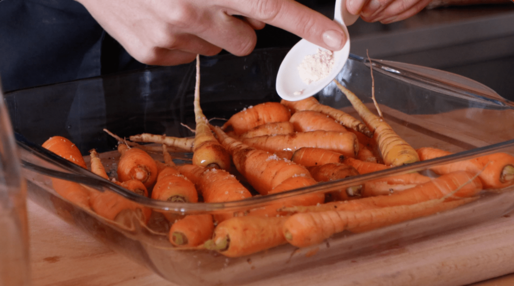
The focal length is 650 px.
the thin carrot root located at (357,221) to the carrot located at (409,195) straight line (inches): 1.2
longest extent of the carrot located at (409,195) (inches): 4.0
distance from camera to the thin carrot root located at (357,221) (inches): 12.7
